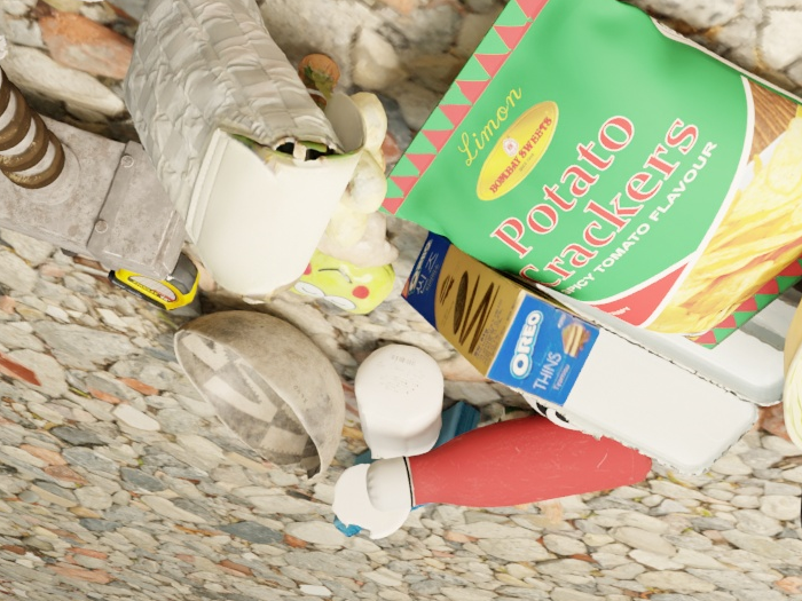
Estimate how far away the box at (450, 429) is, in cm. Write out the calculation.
Edges: (334, 525), (467, 403)
Real span ≈ 18.2 cm
Apparent span = √((467 − 334)² + (525 − 403)²) = 180 px
Focal length ≈ 1050 px
Depth = focal length × real span ÷ apparent span = 1050 × 18.2 ÷ 180 = 106.2 cm
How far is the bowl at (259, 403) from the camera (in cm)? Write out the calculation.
Edges: (186, 323), (329, 465)
Real span ≈ 17.8 cm
Apparent span = √((329 − 186)² + (465 − 323)²) = 202 px
Depth = focal length × real span ÷ apparent span = 1050 × 17.8 ÷ 202 = 92.5 cm
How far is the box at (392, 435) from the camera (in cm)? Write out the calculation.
Edges: (408, 345), (373, 538)
Real span ≈ 17.2 cm
Apparent span = √((408 − 373)² + (538 − 345)²) = 196 px
Depth = focal length × real span ÷ apparent span = 1050 × 17.2 ÷ 196 = 92.1 cm
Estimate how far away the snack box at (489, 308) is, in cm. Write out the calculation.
Edges: (409, 275), (578, 374)
Real span ≈ 12.6 cm
Apparent span = √((578 − 409)² + (374 − 275)²) = 196 px
Depth = focal length × real span ÷ apparent span = 1050 × 12.6 ÷ 196 = 67.5 cm
